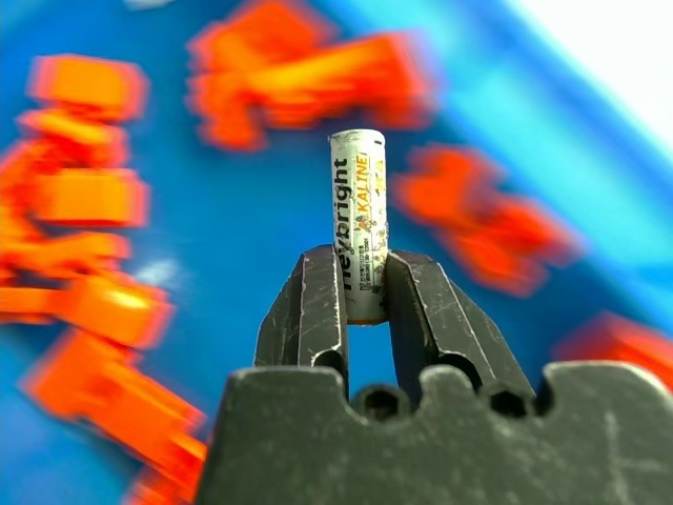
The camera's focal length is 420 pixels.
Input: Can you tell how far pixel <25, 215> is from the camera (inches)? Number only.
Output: 6.6
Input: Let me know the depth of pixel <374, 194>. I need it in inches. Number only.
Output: 3.9
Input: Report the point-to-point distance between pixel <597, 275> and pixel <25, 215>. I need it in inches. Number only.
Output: 9.4
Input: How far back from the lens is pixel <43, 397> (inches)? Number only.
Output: 6.0
